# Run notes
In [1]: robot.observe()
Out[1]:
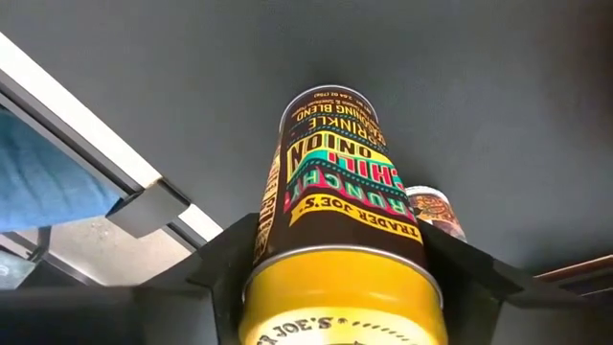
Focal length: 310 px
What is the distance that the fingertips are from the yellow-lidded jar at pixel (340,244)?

4.3 centimeters

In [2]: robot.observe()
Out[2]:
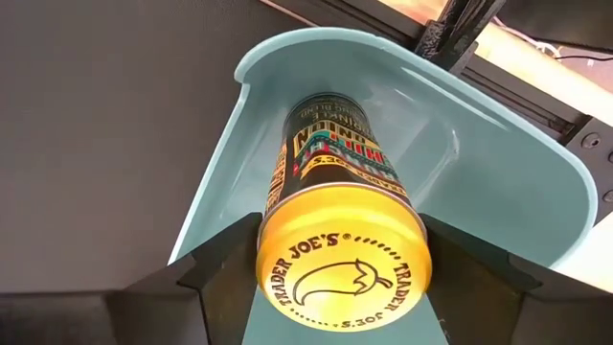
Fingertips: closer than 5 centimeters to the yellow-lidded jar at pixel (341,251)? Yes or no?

Yes

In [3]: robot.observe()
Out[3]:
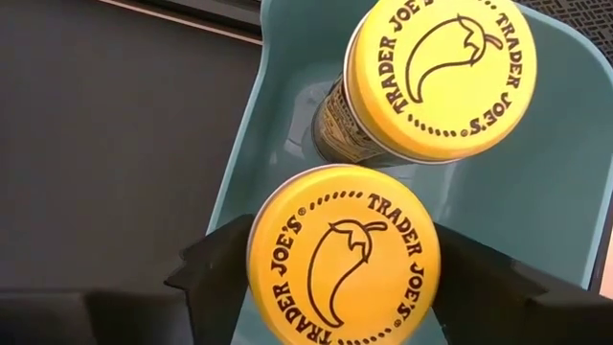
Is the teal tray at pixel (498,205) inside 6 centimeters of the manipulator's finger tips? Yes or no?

No

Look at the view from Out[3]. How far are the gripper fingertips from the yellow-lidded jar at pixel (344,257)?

4.0 centimeters

